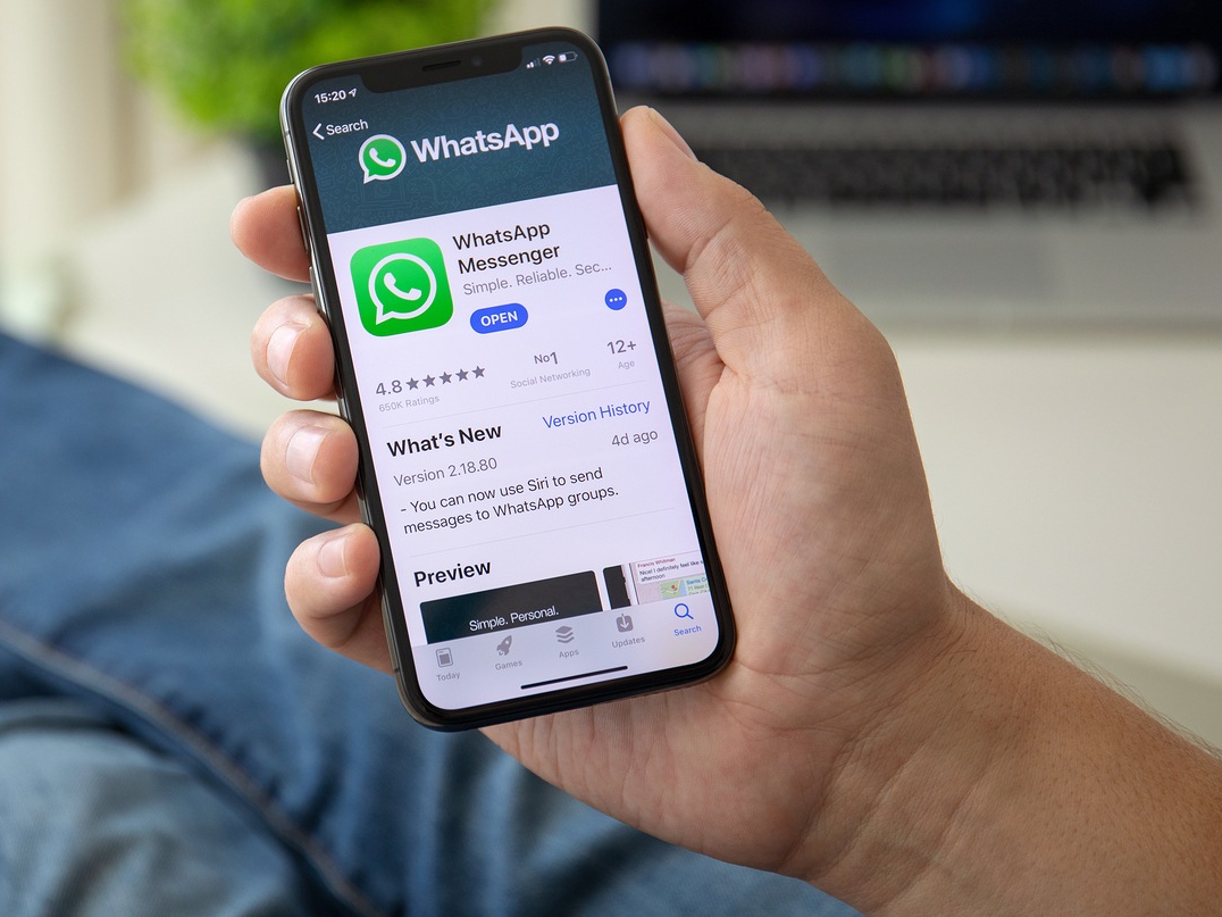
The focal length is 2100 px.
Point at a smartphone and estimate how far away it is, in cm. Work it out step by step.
Position in the image: (507, 377)
Edge pixels: (430, 50), (584, 705)
Size in pixels = sqrt((584 - 430)**2 + (705 - 50)**2) = 673 px
Actual size ~ 14.0 cm
Depth = focal length * actual size / size in pixels = 2100 * 14.0 / 673 = 43.7 cm
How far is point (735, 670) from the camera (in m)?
0.432
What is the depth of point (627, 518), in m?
0.435
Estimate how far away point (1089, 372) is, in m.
0.616
